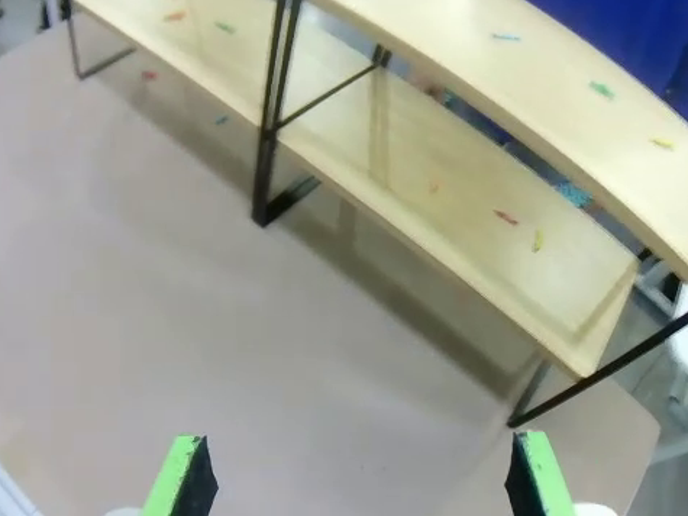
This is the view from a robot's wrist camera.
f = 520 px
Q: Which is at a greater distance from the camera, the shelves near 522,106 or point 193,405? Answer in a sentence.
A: Of the shelves near 522,106 and point 193,405, the camera is farther from point 193,405.
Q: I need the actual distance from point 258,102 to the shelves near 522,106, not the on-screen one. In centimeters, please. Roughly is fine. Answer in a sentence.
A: Point 258,102 and the shelves near 522,106 sit about 31 centimeters from each other.
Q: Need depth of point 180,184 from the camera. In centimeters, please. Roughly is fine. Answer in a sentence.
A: Point 180,184 lies at roughly 67 centimeters from the camera.
